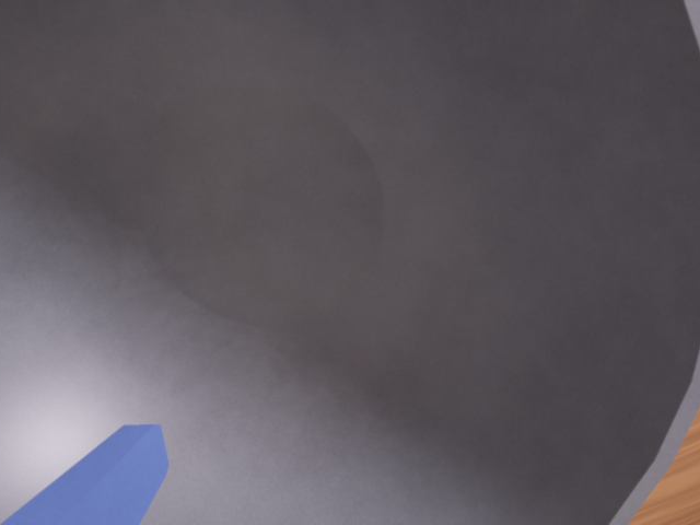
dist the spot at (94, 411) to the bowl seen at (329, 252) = 0.08 m.
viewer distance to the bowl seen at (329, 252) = 0.14 m.
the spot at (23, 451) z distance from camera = 0.13 m.
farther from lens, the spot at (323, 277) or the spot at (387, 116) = The spot at (323, 277).
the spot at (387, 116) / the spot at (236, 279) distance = 0.07 m.
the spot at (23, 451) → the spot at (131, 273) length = 0.05 m.
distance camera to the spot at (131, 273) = 0.15 m.
